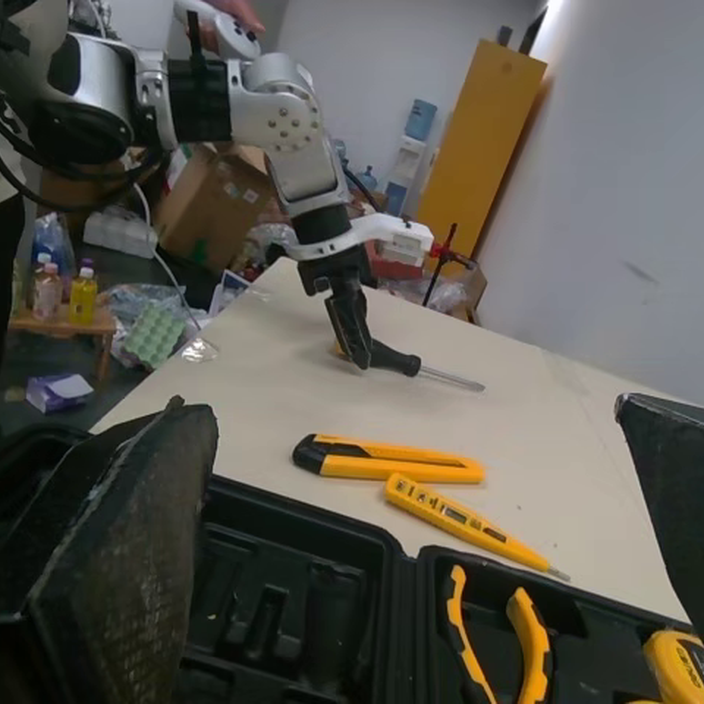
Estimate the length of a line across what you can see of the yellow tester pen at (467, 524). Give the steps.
Actual size ≈ 12.0 cm
Endpoints: (388, 484), (569, 577)
Size in pixels = sqrt((569 - 388)^2 + (577 - 484)^2) = 203 px
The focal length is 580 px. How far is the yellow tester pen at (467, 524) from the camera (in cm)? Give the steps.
Distance = focal length * actual size / size in pixels = 580 * 12.0 / 203 = 34.3 cm
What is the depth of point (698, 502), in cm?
7.6
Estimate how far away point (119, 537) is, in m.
0.060
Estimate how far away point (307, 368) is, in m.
0.471
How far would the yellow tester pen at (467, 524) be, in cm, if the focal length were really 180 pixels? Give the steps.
Distance = focal length * actual size / size in pixels = 180 * 12.0 / 203 = 10.6 cm
